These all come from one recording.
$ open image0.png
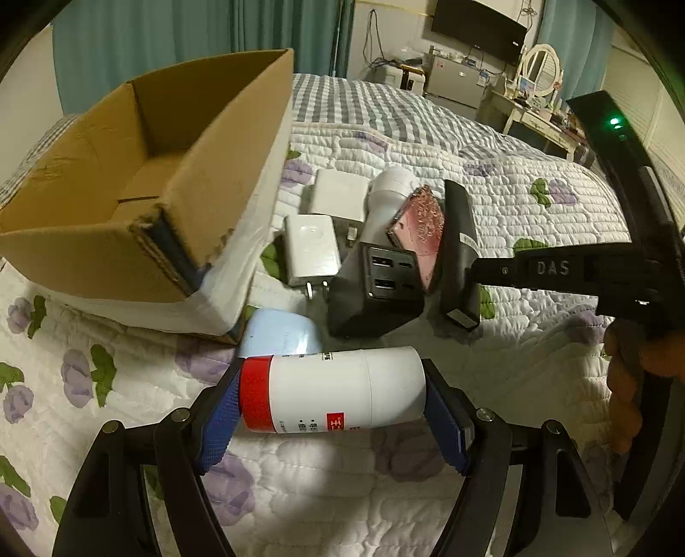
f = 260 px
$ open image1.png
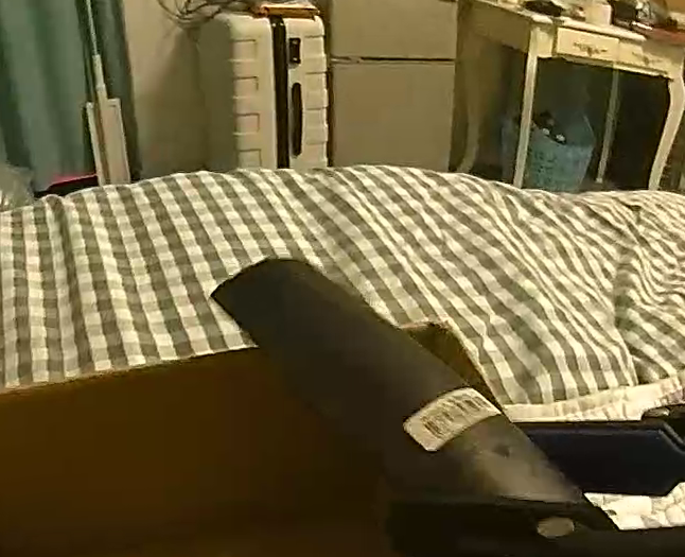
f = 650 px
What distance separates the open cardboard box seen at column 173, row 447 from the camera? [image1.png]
8.3 inches.
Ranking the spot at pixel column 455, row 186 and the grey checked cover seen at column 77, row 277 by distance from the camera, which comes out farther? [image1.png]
The spot at pixel column 455, row 186.
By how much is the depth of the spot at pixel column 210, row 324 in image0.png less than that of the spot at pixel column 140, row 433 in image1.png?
3.5 inches.
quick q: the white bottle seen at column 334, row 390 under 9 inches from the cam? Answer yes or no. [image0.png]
Yes.
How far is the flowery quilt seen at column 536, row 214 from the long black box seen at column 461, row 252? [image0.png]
5.9 inches.
